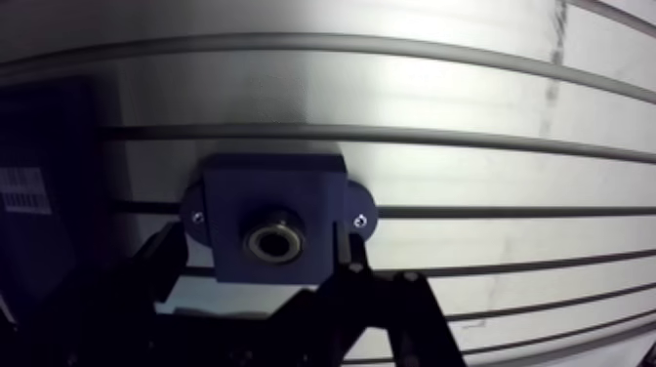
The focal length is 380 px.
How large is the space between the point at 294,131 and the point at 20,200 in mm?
207

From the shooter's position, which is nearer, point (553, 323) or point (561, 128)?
point (561, 128)

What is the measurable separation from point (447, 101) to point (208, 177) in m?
0.137

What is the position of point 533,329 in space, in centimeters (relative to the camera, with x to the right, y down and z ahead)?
(20.0, 13.0, 30.0)

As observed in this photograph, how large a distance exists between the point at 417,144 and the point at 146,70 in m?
0.159

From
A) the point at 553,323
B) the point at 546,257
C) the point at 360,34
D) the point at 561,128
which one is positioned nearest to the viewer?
the point at 360,34

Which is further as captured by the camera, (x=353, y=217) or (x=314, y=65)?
(x=353, y=217)

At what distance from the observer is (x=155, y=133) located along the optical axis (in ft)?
0.666

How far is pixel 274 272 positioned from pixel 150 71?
13.5 centimetres

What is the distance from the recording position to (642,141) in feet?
0.704

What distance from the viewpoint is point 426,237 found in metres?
0.241

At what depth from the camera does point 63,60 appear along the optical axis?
174 mm

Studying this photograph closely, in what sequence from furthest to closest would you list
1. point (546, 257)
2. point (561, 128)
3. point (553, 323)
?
point (553, 323) > point (546, 257) > point (561, 128)

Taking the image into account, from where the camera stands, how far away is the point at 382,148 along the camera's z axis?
0.692ft

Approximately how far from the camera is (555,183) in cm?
22.8

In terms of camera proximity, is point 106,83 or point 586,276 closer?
point 106,83

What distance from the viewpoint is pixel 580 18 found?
0.174 metres

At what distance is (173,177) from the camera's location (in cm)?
21.1

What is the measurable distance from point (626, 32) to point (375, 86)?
0.620 ft

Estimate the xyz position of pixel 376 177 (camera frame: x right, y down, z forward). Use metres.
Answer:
(0.031, -0.010, 0.219)

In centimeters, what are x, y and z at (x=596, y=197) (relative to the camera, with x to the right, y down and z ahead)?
(21.3, 0.3, 23.6)

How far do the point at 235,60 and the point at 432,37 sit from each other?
10.5 centimetres

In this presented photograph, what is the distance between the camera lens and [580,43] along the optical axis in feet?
0.596
